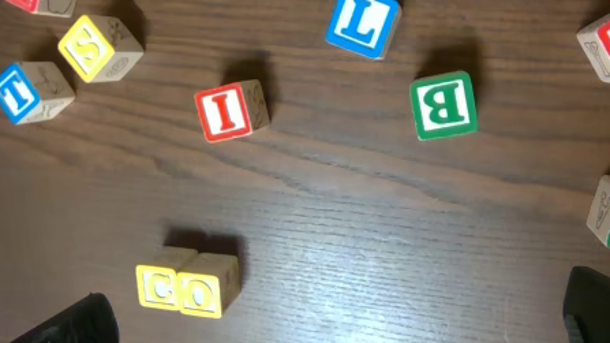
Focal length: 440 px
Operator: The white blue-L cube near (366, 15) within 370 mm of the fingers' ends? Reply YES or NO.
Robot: YES
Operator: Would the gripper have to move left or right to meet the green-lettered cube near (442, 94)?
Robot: right
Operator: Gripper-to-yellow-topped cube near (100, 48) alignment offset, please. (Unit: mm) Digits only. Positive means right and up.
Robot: [-135, 21]
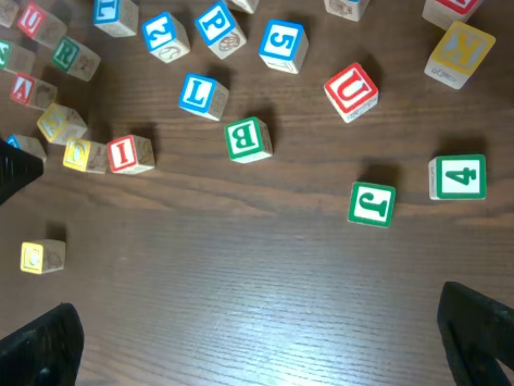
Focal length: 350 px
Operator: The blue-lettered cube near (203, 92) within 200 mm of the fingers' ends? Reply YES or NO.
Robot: NO
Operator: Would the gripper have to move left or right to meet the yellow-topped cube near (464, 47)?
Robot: right
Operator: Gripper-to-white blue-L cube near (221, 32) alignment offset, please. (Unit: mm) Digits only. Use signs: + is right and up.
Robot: [-24, 73]
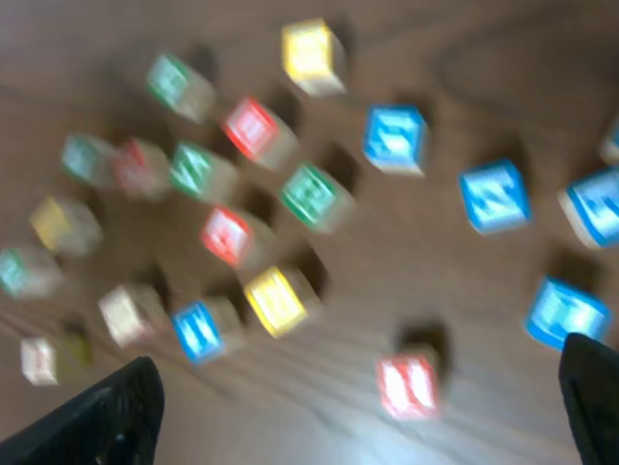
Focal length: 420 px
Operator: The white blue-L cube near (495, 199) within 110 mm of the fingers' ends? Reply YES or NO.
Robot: NO
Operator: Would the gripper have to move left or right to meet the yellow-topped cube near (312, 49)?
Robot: left
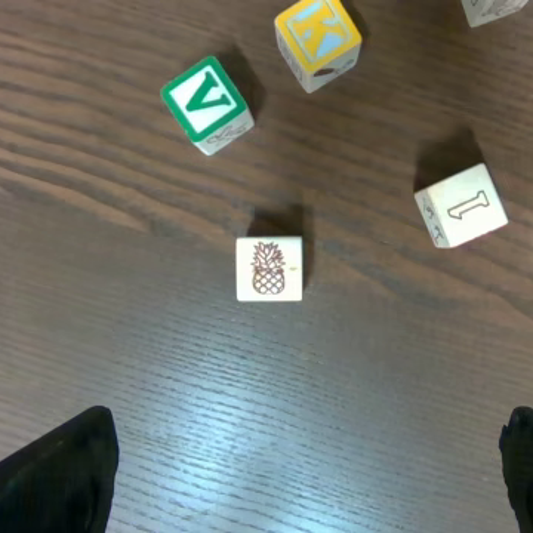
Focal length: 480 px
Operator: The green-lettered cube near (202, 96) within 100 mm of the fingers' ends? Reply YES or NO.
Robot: NO
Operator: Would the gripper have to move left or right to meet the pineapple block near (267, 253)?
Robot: left
